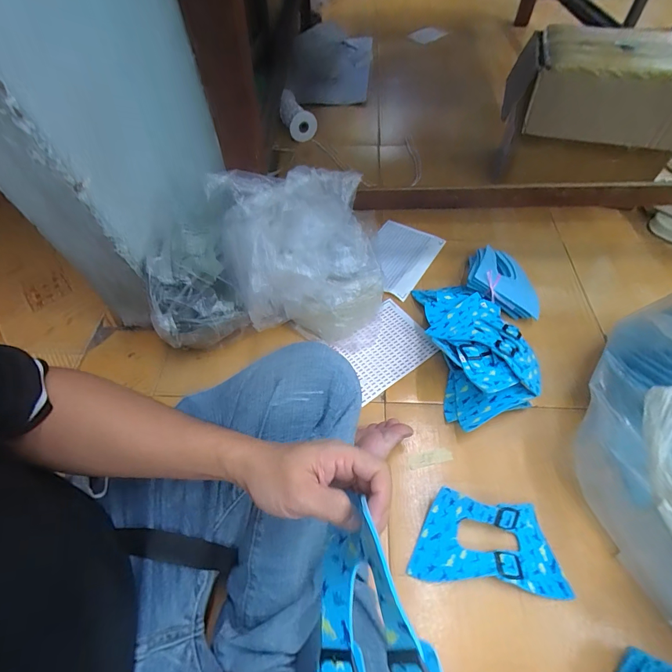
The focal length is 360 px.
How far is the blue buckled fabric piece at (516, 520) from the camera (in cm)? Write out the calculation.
Endpoints: (406, 572), (574, 594)
Physical size ≈ 22.2 cm
Apparent size = sqrt((574 - 406)^2 + (594 - 572)^2) = 169 px
Distance from the camera = focal length * physical size / apparent size = 360 * 22.2 / 169 = 47.3 cm
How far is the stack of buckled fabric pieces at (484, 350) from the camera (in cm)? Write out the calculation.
Endpoints: (439, 289), (476, 428)
Physical size ≈ 24.8 cm
Apparent size = sqrt((476 - 439)^2 + (428 - 289)^2) = 144 px
Distance from the camera = focal length * physical size / apparent size = 360 * 24.8 / 144 = 62.0 cm
